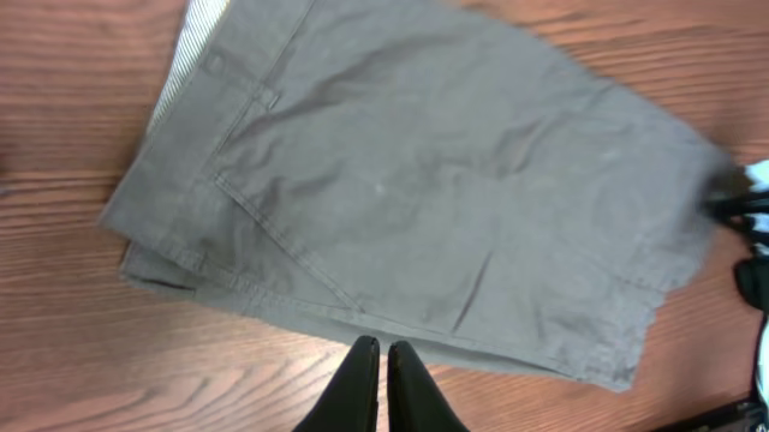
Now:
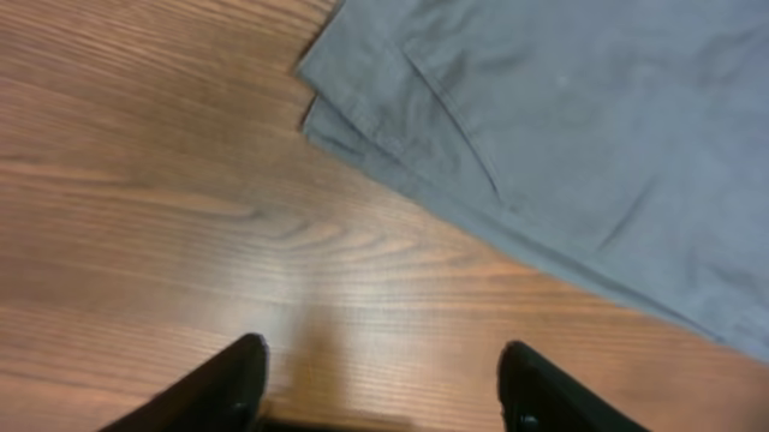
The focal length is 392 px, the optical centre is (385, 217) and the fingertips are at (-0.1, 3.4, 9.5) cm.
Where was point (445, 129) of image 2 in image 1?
[272, 252]
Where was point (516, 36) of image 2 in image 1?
[326, 156]
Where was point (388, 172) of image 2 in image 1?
[226, 300]
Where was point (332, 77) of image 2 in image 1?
[141, 224]
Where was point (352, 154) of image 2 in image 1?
[182, 290]
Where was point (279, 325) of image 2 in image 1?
out of view
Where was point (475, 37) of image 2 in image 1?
[285, 164]
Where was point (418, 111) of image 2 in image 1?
[244, 237]
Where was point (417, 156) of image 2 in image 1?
[250, 282]
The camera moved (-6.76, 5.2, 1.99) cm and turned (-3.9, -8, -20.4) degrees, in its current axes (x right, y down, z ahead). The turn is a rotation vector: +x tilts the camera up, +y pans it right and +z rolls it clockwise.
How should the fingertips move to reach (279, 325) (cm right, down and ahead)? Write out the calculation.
In image 1: out of view, so can't triangulate
Depth by eye ≈ 33.8 cm
Right of the camera = (x − centre x) × depth / focal length = (279 − 385) × 33.8 / 392 = -9.1 cm
Down from the camera = (y − centre y) × depth / focal length = (325 − 217) × 33.8 / 392 = 9.3 cm
Offset = (right, down, depth) − fingertips = (-9.1, 9.3, 33.8) − (-0.1, 3.4, 9.5) = (-9.0, 5.9, 24.3) cm
Would the fingertips close on that exact spot? no
